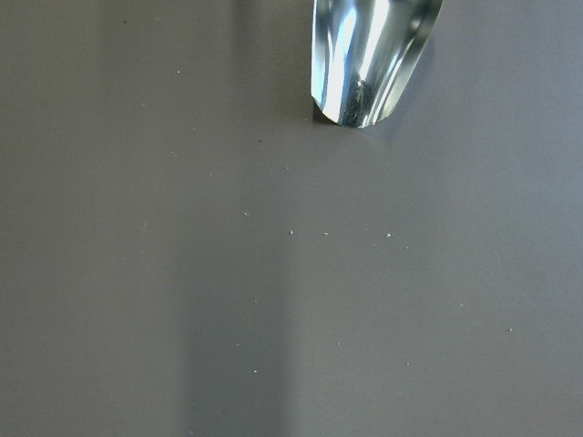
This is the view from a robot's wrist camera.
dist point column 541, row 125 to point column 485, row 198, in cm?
7.6 cm
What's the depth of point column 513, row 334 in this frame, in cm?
34.1 cm
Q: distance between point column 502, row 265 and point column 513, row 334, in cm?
5.6 cm
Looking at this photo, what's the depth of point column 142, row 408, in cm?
36.5 cm
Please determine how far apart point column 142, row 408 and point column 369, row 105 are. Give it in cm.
32.3 cm
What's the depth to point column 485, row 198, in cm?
34.8 cm
